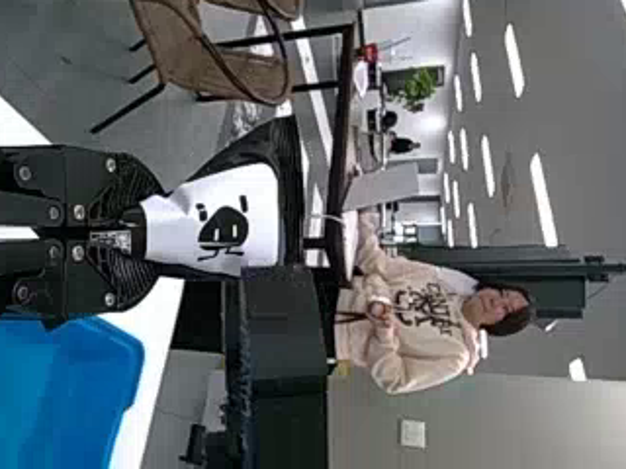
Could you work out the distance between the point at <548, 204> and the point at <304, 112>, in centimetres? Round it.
Roughly 286 centimetres.
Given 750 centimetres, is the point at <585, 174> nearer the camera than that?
Yes.
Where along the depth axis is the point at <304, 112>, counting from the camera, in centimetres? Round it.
Roughly 499 centimetres from the viewpoint.
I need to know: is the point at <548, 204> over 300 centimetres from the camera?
Yes.
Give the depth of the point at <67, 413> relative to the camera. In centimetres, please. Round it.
Roughly 48 centimetres from the viewpoint.
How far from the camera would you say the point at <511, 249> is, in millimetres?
Estimated at 1950 millimetres.
